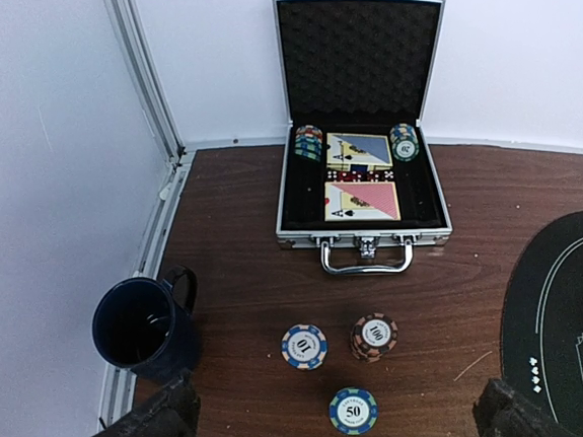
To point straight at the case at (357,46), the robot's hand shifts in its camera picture up.
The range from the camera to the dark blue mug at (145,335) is 32 cm.
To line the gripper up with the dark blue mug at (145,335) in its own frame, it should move 21 cm left and 16 cm down.
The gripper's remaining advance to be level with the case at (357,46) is 39 cm.
